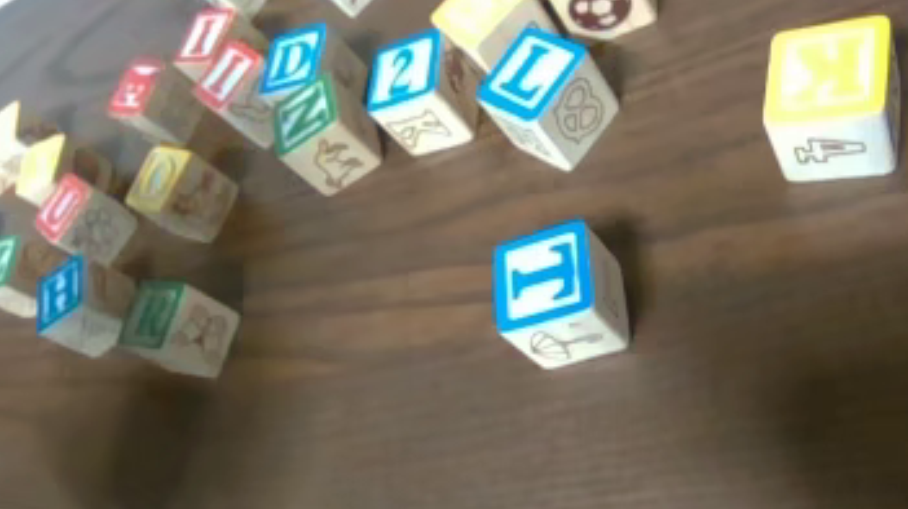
Which way across the photo must the wooden cube near (834,68) be dragged so that it reaches the blue-faced cube near (562,313)? Answer right or left.
left
Is the wooden cube near (834,68) narrow enough to fit between fingers that open to 60 mm?
yes
Is the measured width of the blue-faced cube near (562,313) below 50 mm?
yes
Image-space vertical direction needed to move the wooden cube near (834,68) onto the blue-faced cube near (562,313): up or down?
down
